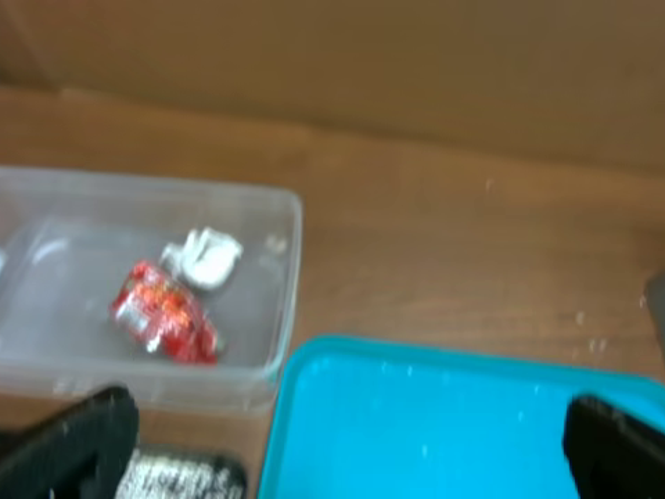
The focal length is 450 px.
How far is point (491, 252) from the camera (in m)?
0.554
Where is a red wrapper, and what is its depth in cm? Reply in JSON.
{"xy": [154, 307], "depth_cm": 44.9}
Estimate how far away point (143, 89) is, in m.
0.642
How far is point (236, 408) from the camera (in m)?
0.427
